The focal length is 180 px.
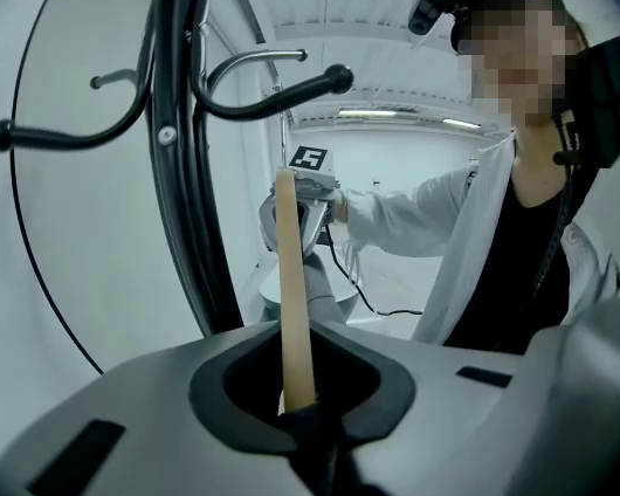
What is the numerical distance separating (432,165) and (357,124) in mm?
2703

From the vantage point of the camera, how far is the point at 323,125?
4154 millimetres

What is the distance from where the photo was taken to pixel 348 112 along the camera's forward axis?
3087 mm

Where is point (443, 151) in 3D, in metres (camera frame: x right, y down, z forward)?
(4.297, -2.944, 4.427)

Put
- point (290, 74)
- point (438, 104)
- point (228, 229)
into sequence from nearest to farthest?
point (228, 229) < point (290, 74) < point (438, 104)

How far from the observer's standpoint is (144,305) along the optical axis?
49.0 centimetres

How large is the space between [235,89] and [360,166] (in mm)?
4248

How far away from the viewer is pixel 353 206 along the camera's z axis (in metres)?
0.36

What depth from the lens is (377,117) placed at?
3730mm

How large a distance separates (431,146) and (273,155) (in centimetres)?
504.7

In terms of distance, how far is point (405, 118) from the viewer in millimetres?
3708

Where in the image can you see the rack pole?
(184, 170)

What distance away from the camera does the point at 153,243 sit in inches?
20.98

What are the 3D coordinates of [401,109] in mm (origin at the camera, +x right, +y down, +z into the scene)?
(2339, -3348, 3380)

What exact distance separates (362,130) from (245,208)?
4615 millimetres

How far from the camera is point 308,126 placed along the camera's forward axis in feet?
13.73

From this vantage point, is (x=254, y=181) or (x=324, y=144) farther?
(x=324, y=144)

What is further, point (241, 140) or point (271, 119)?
point (271, 119)
